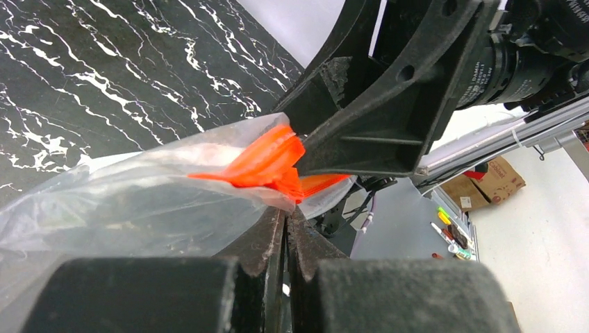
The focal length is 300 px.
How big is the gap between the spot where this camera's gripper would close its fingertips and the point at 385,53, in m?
0.121

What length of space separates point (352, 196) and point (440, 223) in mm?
347

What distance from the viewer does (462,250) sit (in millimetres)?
778

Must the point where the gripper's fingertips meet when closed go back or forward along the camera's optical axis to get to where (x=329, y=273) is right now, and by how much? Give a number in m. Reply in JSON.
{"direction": "back", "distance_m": 0.117}

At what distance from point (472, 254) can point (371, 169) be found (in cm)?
80.7

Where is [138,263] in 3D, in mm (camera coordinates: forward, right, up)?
(34, -17, -11)

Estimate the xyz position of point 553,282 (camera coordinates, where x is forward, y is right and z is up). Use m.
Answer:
(1.918, 1.709, -0.730)

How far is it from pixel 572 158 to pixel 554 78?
59.3 cm

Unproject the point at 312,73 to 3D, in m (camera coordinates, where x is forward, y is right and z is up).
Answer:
(0.193, 0.015, 0.062)

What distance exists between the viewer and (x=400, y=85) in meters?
0.147

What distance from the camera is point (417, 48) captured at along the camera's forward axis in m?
0.145

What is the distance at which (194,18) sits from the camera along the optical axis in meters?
0.529

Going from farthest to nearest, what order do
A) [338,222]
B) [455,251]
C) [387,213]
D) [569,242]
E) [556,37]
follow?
[569,242] > [455,251] > [387,213] > [338,222] > [556,37]

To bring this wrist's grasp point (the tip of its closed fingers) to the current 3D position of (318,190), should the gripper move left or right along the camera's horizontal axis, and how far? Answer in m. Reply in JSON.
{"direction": "right", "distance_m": 0.022}

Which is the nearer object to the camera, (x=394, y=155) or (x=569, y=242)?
(x=394, y=155)

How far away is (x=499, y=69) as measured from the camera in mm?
188

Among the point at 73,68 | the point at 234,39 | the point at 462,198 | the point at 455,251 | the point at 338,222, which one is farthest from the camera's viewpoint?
the point at 462,198

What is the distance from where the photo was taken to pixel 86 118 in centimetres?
34.1

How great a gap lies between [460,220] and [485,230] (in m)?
2.146

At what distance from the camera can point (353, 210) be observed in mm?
565

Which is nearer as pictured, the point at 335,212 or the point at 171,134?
the point at 171,134

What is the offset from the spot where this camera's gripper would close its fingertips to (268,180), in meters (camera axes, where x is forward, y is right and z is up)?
(-0.007, -0.008, 0.013)

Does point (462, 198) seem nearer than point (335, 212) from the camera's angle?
No

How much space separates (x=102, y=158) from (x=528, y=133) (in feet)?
2.503

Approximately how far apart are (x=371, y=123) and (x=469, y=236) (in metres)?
0.859

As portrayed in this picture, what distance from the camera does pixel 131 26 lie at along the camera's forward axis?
1.434 ft

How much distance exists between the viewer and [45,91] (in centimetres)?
32.6
